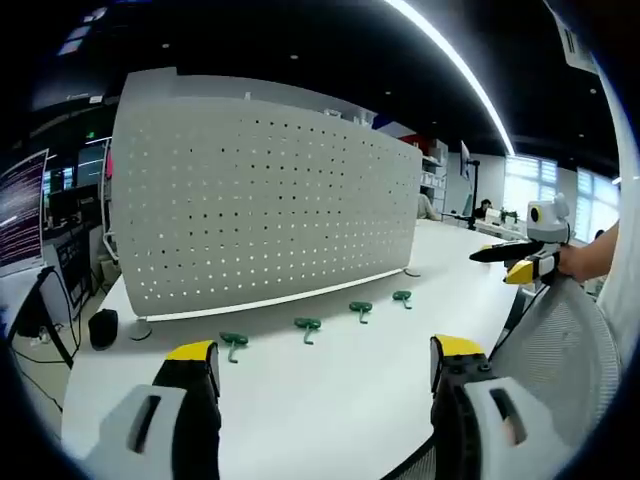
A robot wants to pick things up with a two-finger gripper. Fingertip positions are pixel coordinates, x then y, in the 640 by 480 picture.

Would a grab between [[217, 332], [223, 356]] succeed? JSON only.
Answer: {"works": false, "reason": "slips"}

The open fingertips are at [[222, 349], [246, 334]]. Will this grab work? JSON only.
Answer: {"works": true}

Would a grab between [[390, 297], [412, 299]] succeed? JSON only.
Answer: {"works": true}

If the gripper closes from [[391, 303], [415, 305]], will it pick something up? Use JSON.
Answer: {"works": false, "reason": "misses"}

